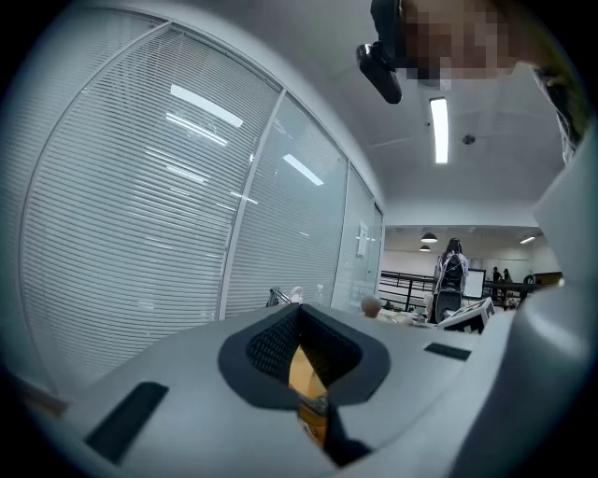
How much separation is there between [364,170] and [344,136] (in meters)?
0.73

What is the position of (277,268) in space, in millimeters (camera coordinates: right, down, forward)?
(-130, 206, 879)

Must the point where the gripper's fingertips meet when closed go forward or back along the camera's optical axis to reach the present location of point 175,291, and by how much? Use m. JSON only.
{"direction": "forward", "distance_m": 0.368}

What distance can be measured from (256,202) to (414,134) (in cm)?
317.5

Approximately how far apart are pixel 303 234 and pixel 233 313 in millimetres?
685

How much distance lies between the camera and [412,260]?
5.14m

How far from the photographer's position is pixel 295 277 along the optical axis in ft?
3.23

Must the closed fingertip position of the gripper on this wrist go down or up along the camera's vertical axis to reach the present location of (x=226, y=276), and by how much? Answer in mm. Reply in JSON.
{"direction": "down", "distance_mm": 151}

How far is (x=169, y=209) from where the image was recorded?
0.46 meters

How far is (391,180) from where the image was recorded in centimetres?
314.0

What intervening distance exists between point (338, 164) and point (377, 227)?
5.659 ft

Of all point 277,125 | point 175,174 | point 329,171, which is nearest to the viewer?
point 175,174

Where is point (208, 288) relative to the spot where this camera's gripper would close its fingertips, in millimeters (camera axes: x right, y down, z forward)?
(-443, 204, 485)

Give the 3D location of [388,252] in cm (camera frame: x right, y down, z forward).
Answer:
(412.0, 75.4, 579.8)

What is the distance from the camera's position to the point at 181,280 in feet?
1.65

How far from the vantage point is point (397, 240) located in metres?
5.26

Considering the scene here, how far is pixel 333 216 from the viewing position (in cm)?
131.6

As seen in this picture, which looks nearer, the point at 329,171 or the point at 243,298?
the point at 243,298

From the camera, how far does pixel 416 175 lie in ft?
9.05

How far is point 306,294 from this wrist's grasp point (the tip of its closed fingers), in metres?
1.05

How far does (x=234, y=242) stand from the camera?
2.224ft

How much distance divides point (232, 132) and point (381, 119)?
2677 mm

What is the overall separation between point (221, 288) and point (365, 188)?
2.27 m

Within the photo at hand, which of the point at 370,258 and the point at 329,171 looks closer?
the point at 329,171

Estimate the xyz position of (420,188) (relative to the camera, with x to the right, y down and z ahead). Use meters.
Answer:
(2.932, -1.153, 2.645)

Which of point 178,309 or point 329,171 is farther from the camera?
point 329,171

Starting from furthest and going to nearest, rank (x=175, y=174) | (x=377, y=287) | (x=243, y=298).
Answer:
1. (x=377, y=287)
2. (x=243, y=298)
3. (x=175, y=174)
